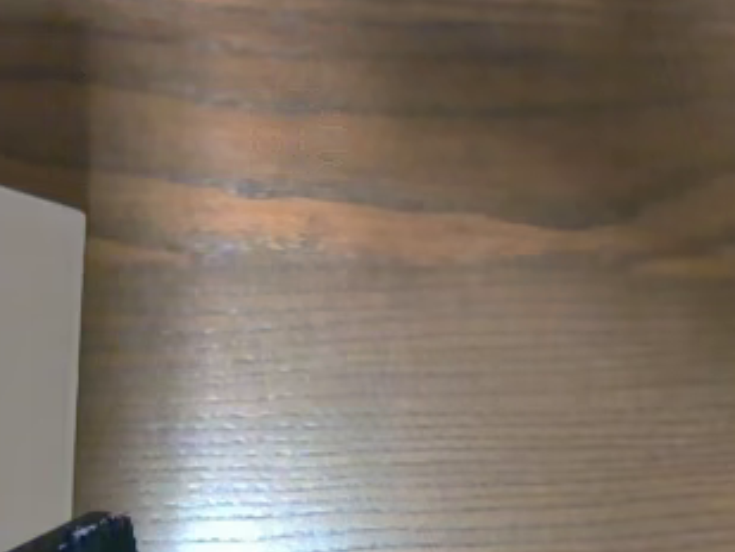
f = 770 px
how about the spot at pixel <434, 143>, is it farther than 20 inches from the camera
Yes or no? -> No
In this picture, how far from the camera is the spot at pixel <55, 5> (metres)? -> 0.242
